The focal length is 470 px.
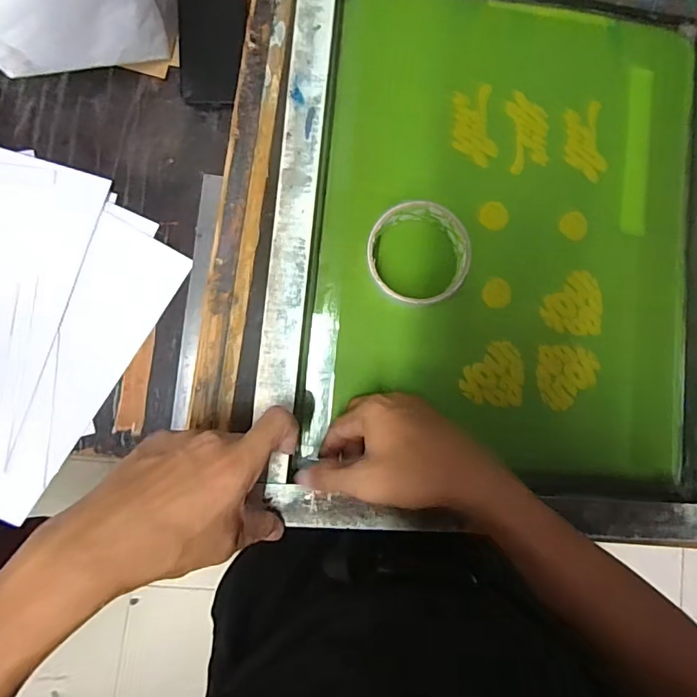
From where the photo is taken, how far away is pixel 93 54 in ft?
1.671

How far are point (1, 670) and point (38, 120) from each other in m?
0.568

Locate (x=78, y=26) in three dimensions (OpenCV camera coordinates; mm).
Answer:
(-255, -316, 476)

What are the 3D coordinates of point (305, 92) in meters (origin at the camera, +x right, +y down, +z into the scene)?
(-0.031, -0.208, 0.371)

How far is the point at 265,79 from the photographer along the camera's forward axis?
415 millimetres

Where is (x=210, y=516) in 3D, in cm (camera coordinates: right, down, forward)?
(-7.7, 9.7, 30.2)

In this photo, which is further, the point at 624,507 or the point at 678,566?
the point at 678,566

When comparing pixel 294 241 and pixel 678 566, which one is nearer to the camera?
pixel 294 241

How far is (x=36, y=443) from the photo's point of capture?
0.571 m

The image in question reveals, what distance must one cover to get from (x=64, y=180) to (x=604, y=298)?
0.595 m

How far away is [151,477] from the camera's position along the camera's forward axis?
11.80 inches

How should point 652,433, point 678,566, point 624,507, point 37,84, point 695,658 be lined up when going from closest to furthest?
point 695,658
point 624,507
point 652,433
point 37,84
point 678,566

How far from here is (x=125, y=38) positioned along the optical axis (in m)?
0.513

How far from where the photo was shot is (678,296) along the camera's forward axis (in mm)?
392

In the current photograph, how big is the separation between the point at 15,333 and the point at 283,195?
0.378m

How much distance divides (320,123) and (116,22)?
28.3cm

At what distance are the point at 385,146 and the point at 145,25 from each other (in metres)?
0.315

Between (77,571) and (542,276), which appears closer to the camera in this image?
(77,571)

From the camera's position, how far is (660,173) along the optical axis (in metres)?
0.393

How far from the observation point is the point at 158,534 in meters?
0.287

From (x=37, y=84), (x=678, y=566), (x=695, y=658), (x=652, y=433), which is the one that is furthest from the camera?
(x=678, y=566)

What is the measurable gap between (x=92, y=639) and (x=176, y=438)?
53.16 inches

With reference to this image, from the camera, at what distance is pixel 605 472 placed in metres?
0.411
